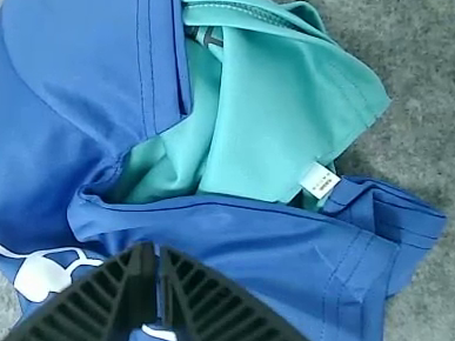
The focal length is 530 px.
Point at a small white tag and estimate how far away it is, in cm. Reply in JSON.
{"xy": [320, 180], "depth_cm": 25.0}
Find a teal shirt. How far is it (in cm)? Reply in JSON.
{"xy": [283, 100], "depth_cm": 24.4}
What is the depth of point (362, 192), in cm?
25.3
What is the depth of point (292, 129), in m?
0.245
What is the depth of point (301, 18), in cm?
26.2
